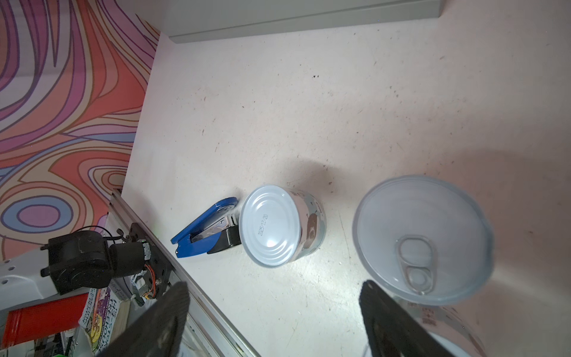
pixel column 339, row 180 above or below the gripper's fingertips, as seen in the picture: Above.
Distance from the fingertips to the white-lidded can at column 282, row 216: 10 centimetres.
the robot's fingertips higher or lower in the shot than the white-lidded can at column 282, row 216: Lower.
